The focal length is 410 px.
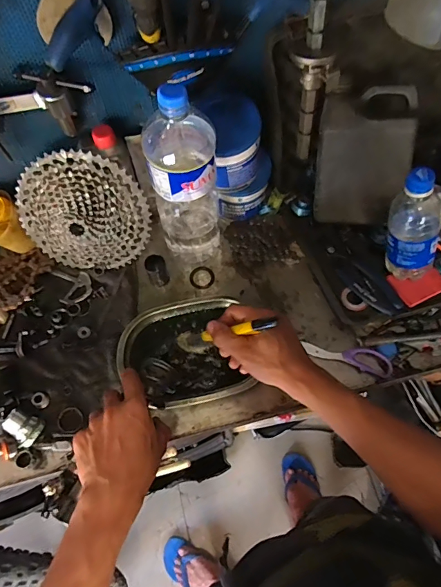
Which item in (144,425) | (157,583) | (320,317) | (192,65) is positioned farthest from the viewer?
(157,583)

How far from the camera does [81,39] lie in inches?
16.88

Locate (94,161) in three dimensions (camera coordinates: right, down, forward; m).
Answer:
(-0.177, -0.186, 0.579)

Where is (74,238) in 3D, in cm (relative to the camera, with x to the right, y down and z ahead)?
(-21.6, -8.1, 61.1)

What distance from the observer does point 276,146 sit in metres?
0.63

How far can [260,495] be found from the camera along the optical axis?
1305mm

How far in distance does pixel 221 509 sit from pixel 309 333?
922 mm

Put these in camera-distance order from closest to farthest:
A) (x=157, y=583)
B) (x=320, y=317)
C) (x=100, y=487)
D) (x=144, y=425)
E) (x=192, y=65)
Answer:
(x=100, y=487)
(x=144, y=425)
(x=192, y=65)
(x=320, y=317)
(x=157, y=583)

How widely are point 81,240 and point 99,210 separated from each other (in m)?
0.05

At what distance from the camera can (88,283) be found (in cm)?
67.4

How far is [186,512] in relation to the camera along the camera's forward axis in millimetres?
1298

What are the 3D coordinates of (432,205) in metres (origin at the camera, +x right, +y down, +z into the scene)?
(0.275, -0.114, 0.535)

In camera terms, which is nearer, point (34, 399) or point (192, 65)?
point (192, 65)

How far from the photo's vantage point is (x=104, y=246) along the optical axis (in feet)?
2.11

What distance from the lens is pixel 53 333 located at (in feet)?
2.10

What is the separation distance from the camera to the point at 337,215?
0.62 m

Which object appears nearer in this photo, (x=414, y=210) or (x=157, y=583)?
(x=414, y=210)

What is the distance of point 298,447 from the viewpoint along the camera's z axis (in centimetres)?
136.6

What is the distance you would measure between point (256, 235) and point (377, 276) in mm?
206

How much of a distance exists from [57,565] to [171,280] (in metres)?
0.43

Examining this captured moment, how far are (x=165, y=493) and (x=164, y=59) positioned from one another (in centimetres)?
124.8

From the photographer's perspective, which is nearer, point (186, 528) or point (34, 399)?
point (34, 399)

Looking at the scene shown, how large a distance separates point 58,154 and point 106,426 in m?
0.38
